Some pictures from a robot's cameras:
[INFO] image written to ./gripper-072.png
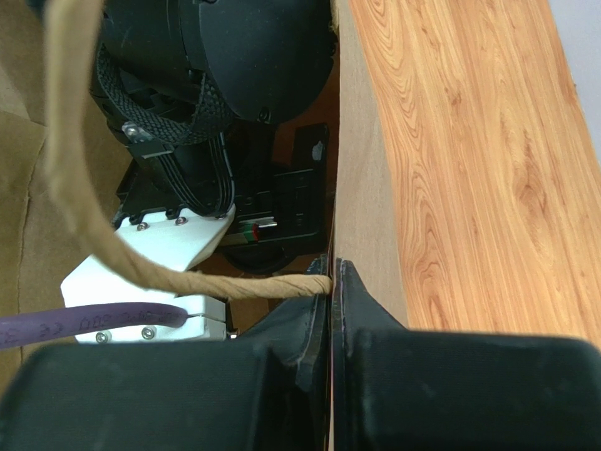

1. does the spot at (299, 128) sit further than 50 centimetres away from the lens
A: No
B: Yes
A
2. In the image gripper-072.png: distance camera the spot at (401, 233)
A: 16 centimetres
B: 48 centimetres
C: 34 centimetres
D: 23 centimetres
B
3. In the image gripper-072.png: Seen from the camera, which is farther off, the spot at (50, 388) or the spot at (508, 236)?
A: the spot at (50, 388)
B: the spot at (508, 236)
B
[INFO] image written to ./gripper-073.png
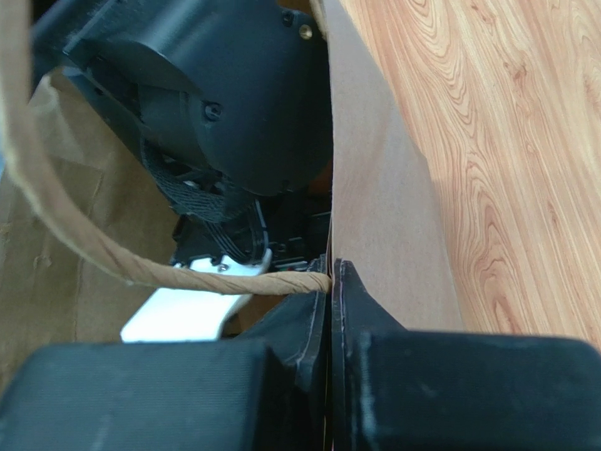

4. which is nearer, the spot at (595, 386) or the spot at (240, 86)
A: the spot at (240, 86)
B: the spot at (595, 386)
B
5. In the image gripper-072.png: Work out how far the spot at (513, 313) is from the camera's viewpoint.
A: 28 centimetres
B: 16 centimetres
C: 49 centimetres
C
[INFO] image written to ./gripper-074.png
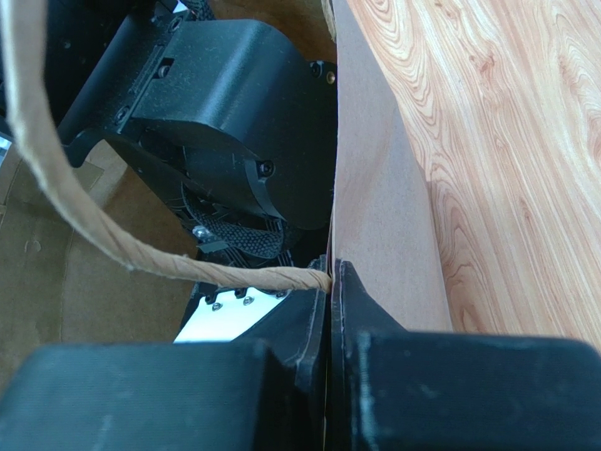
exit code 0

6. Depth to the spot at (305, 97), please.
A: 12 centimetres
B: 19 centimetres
A
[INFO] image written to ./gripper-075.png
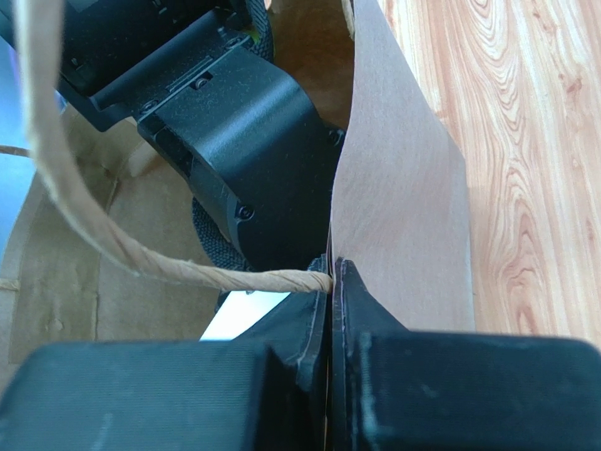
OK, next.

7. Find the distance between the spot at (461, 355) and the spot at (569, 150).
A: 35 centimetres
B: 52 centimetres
B
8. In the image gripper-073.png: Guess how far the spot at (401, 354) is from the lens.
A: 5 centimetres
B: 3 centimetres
B
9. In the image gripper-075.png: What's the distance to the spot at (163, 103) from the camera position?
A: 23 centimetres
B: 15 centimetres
B
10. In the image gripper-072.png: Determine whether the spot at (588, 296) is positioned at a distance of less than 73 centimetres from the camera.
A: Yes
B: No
A
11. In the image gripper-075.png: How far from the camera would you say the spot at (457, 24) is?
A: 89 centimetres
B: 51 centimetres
B
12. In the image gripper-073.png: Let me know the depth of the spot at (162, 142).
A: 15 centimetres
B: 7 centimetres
A
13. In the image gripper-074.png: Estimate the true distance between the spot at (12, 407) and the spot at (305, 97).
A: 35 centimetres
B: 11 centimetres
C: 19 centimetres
B
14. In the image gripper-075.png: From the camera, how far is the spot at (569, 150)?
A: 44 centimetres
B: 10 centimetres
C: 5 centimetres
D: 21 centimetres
A
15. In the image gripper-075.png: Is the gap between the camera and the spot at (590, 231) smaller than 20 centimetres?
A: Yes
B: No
B
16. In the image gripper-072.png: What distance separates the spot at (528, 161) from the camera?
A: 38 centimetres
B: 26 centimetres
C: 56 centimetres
C
